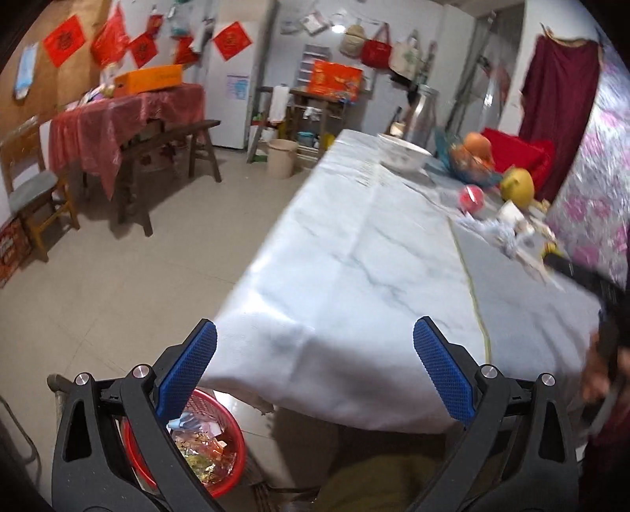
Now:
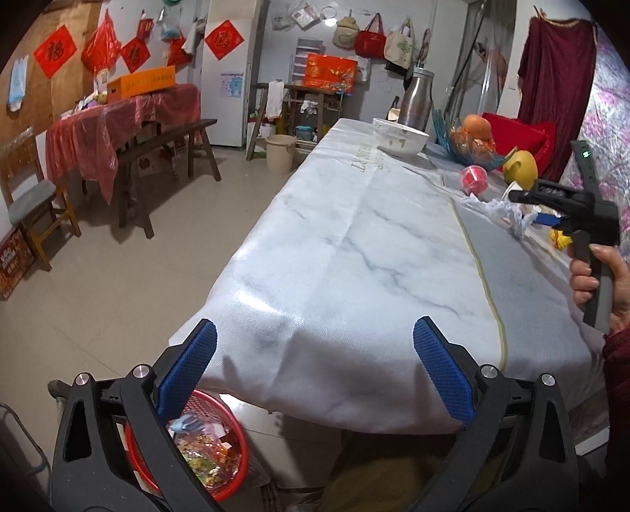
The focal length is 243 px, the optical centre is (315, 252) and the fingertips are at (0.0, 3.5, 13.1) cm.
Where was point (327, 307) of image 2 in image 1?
[335, 317]
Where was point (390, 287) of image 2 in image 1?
[390, 301]
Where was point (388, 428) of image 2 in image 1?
[383, 425]
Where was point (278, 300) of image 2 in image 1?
[292, 310]
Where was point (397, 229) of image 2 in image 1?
[397, 248]
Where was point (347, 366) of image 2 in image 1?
[351, 370]
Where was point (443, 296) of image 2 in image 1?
[436, 311]
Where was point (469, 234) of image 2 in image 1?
[463, 253]
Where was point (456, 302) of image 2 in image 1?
[447, 316]
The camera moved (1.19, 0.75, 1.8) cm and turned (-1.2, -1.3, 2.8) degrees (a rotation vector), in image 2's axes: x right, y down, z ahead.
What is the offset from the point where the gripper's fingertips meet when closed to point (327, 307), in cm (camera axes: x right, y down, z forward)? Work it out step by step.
Same point in image 1: (335, 317)
Lens distortion: too large to triangulate
Depth by eye ~ 13.6 cm
Right of the camera = (x - centre x) * depth / focal length = (327 - 315) * 13.6 / 243 = 0.7 cm
Down from the camera = (y - centre y) * depth / focal length = (307 - 252) * 13.6 / 243 = 3.1 cm
Offset = (right, down, depth) - fingertips = (0.7, 3.1, 13.6) - (0.0, 3.5, 13.1) = (0.7, -0.4, 0.5) cm
Between the fingers? maybe
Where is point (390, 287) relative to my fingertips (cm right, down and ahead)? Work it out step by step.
Same point in image 1: (390, 301)
Lens distortion: small
Without the rotation = (390, 301) rotated by (1.2, 1.3, -2.8) degrees = (398, 292)
Shift in x = 398 - 390 = 8 px, too small to triangulate
Depth by eye ~ 15.7 cm
Right of the camera ~ 5.0 cm
Down from the camera ~ 2.3 cm
Offset = (right, down, depth) - fingertips = (5.0, 2.3, 15.7) - (0.0, 3.5, 13.1) = (5.0, -1.2, 2.6) cm
Between the fingers? no
